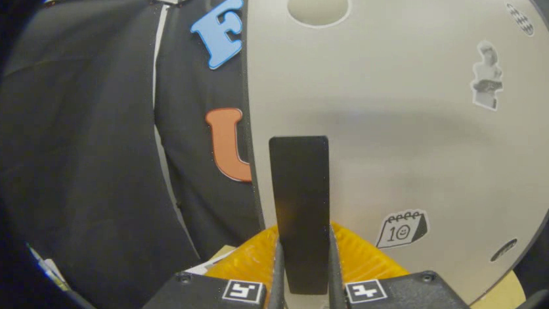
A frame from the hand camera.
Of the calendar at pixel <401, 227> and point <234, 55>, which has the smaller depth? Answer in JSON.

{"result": "calendar at pixel <401, 227>"}

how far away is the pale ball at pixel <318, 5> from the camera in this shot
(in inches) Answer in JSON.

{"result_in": 4.7}

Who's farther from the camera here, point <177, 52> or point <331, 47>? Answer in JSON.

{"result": "point <177, 52>"}

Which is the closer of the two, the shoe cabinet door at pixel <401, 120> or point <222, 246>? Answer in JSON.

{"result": "shoe cabinet door at pixel <401, 120>"}

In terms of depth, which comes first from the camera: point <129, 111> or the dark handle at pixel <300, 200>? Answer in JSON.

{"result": "dark handle at pixel <300, 200>"}

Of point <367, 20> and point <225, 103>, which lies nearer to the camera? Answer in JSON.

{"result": "point <367, 20>"}

